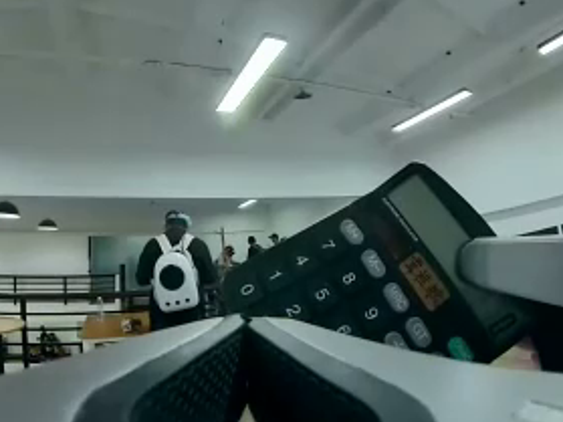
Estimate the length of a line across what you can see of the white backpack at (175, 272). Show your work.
Physical span ≈ 47.6 cm
Edges: (175, 245), (175, 311)
Span in the image = 311 - 245 = 66 px
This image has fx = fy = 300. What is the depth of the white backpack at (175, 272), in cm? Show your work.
Depth = focal length × physical span / span in the image = 300 × 47.6 / 66 = 216.4 cm
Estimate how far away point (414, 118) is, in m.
3.890
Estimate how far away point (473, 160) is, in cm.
439.9
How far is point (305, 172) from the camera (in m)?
4.898
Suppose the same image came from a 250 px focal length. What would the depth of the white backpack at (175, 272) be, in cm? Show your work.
Depth = focal length × physical span / span in the image = 250 × 47.6 / 66 = 180.3 cm
